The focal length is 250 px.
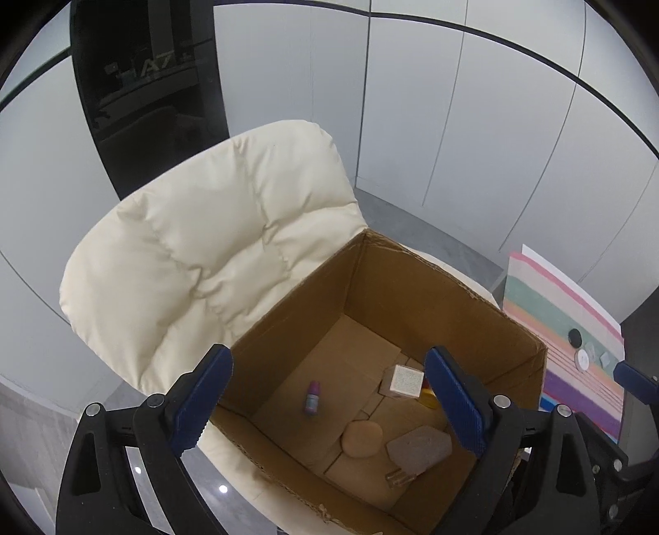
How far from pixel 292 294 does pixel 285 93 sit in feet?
2.579

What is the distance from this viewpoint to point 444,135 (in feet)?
2.921

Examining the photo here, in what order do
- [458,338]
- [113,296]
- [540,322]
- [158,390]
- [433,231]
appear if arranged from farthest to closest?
[433,231]
[540,322]
[458,338]
[158,390]
[113,296]

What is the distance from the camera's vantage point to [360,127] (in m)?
1.139

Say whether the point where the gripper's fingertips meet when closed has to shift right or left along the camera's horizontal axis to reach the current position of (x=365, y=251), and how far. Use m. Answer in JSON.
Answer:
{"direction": "right", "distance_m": 0.050}

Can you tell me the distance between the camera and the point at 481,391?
0.072 metres

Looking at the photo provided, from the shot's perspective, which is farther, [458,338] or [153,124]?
[153,124]

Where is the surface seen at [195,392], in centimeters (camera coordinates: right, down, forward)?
(-4.6, 4.0, 7.4)

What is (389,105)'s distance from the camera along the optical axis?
956 millimetres

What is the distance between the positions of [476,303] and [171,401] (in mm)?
306

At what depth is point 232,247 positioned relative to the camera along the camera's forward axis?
36.8cm

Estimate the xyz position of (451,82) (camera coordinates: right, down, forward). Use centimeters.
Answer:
(49.6, -78.6, 69.8)

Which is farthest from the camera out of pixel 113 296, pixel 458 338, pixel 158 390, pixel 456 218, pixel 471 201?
pixel 456 218

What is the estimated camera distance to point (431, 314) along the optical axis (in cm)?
32.7

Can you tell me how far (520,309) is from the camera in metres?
0.443

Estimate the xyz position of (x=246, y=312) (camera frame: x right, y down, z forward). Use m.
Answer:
(-0.138, 0.058, 0.413)

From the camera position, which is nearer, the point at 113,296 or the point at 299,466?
the point at 113,296

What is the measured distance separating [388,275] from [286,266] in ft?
0.661

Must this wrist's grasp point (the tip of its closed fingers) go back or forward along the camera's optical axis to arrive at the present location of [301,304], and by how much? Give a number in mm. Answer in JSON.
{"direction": "forward", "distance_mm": 152}

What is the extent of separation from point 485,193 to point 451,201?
189 millimetres

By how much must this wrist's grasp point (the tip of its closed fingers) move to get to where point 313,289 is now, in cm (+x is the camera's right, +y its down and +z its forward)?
(-1.6, -2.2, 15.6)

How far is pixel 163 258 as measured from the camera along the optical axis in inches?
11.06

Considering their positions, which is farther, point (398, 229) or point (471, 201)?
point (398, 229)

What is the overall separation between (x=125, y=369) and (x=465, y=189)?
1289mm

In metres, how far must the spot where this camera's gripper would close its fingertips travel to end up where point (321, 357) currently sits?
0.310

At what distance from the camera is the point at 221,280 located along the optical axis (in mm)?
370

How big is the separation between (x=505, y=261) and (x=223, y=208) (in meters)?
1.285
